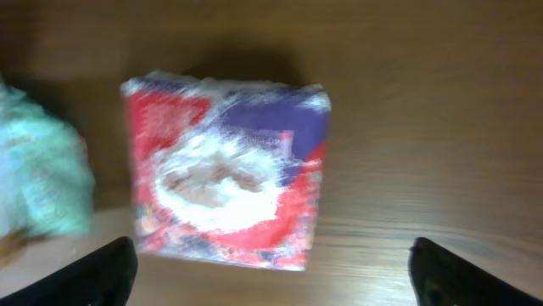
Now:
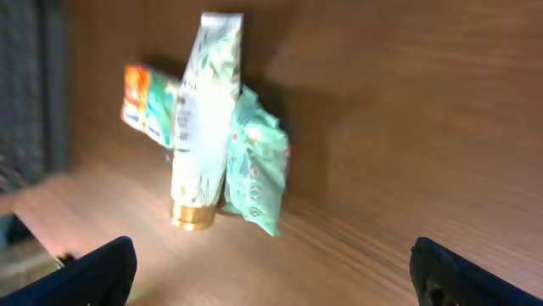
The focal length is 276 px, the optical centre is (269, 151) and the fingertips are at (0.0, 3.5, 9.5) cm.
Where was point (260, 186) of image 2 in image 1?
[55, 185]
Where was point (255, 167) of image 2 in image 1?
[43, 167]
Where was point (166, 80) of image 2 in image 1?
out of view
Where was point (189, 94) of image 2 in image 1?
out of view
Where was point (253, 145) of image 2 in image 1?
[21, 147]
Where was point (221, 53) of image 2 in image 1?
out of view
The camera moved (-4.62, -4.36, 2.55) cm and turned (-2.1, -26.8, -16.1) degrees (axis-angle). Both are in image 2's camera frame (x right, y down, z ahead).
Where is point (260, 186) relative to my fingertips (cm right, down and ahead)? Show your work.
In image 1: (55, 185)
Lens distortion: small
Without the rotation = (55, 185) rotated by (2.1, 26.8, 16.1) degrees = (215, 136)
Parallax in y = 136 - 186 = -50 px
Pixels from centre = 136 - 151 = -15 px
Depth = (focal length · move down - pixels from centre · move ahead) / parallax = (276 · (-4.36) - (-15) · 2.55) / (-50) = (-1203.36 - (-38.25)) / (-50) = -1165.11 / (-50) = 23.3 cm
Right of the camera = (x - centre x) · depth / focal length = (260 - 269) · 23.3 / 276 = -0.8 cm
Down from the camera = (y - centre y) · depth / focal length = (186 - 151) · 23.3 / 276 = 3.0 cm
From the fingertips = (right, down, depth) - fingertips = (-0.8, 3.0, 23.3) - (0.0, 3.5, 9.5) = (-0.8, -0.5, 13.8) cm
Is that point where the fingertips would close? no
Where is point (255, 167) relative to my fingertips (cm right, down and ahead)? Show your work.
In image 1: (43, 167)
Lens distortion: small
Without the rotation = (43, 167) rotated by (2.1, 26.8, 16.1) degrees = (211, 120)
Parallax in y = 120 - 167 = -47 px
Pixels from centre = 120 - 151 = -31 px
Depth = (focal length · move down - pixels from centre · move ahead) / parallax = (276 · (-4.36) - (-31) · 2.55) / (-47) = (-1203.36 - (-79.05)) / (-47) = -1124.31 / (-47) = 23.9 cm
Right of the camera = (x - centre x) · depth / focal length = (255 - 269) · 23.9 / 276 = -1.2 cm
Down from the camera = (y - centre y) · depth / focal length = (167 - 151) · 23.9 / 276 = 1.4 cm
From the fingertips = (right, down, depth) - fingertips = (-1.2, 1.4, 23.9) - (0.0, 3.5, 9.5) = (-1.2, -2.1, 14.4) cm
Is that point where the fingertips would close? no
